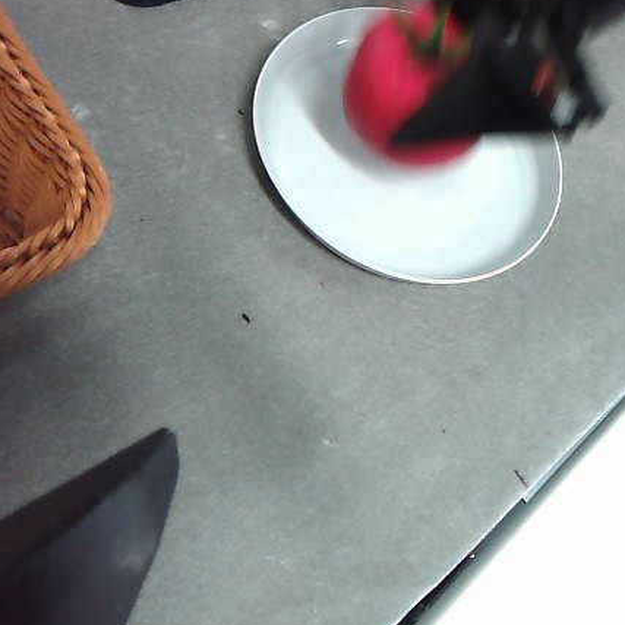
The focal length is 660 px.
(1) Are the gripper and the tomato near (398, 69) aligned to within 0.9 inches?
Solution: No.
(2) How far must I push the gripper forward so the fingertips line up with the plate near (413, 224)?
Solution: Estimated 10.2 inches.
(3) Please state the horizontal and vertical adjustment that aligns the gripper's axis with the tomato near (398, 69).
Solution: Shift 0.2 inches to the left and 2.2 inches up.
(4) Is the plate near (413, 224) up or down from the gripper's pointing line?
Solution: To aim directly at the plate near (413, 224), the end effector must shift, in its own frame, down.
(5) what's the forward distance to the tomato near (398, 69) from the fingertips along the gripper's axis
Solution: Around 9.2 inches to go.
